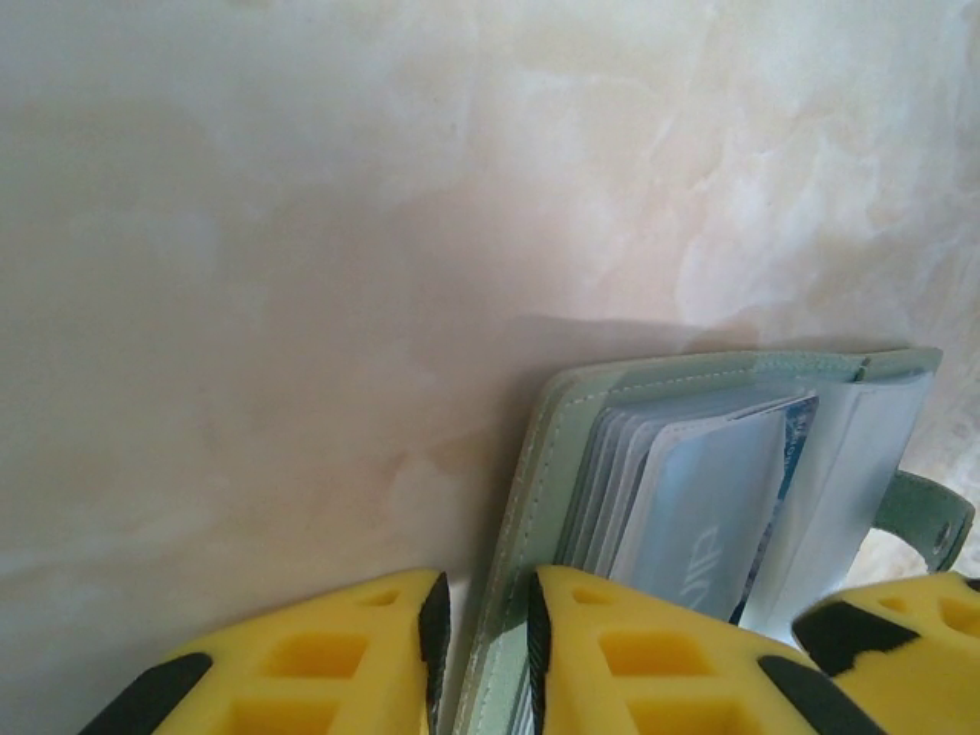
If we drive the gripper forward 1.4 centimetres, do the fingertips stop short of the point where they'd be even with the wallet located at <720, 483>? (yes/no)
Yes

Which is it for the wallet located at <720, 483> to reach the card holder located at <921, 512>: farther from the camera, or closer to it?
Farther

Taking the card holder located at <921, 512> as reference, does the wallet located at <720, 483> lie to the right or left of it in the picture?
Left

